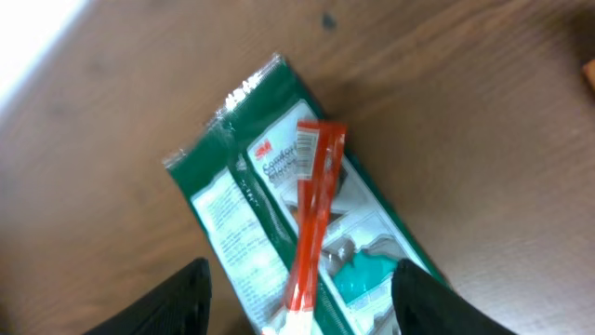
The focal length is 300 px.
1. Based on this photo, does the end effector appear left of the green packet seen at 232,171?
nope
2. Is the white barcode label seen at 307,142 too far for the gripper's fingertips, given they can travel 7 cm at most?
yep
